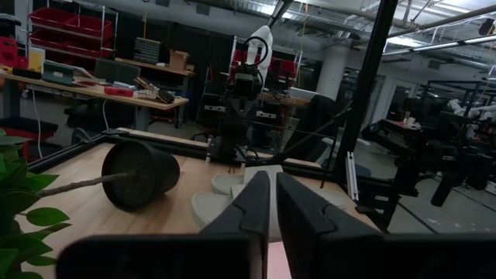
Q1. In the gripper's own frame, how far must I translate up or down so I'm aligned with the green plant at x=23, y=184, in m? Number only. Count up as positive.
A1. -0.049

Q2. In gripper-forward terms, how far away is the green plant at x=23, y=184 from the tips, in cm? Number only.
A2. 8.5

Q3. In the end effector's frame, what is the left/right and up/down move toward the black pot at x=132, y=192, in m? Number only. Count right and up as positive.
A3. (-0.223, -0.184)

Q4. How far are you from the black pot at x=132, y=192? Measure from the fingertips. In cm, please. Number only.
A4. 41.3

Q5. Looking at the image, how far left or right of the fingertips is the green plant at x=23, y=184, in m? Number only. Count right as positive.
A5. -0.199

